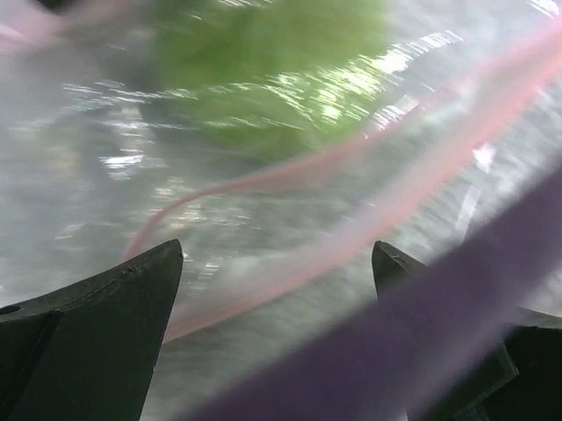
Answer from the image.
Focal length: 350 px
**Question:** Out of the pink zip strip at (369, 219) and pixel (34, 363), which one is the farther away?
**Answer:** The pink zip strip at (369, 219)

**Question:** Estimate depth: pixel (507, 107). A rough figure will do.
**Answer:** 26 cm

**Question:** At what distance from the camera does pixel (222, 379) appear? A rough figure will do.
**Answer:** 16 cm

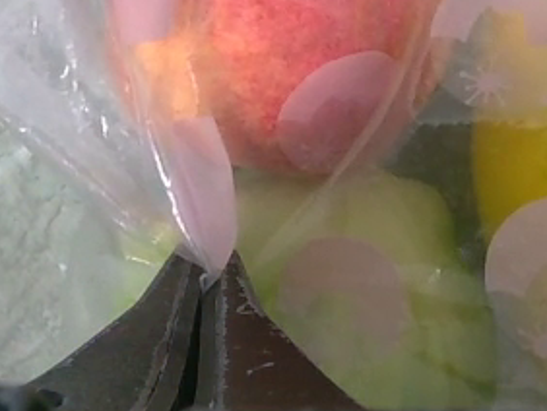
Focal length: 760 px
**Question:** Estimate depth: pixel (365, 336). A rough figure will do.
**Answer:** 16 cm

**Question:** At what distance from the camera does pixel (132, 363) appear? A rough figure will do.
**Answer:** 9 cm

